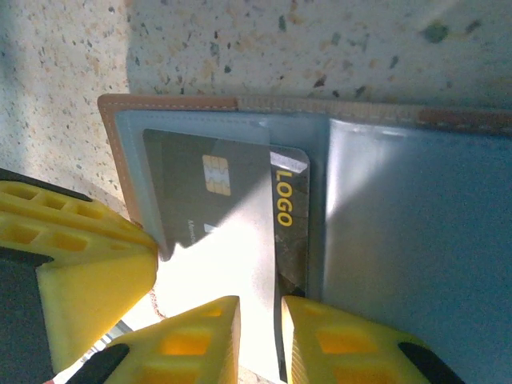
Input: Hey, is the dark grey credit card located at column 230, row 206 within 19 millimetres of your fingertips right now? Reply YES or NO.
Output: NO
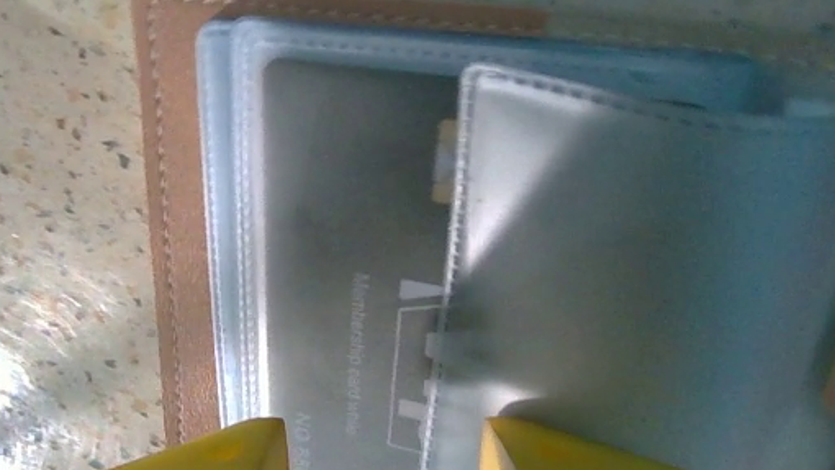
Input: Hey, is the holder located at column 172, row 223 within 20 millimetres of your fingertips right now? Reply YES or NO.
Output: NO
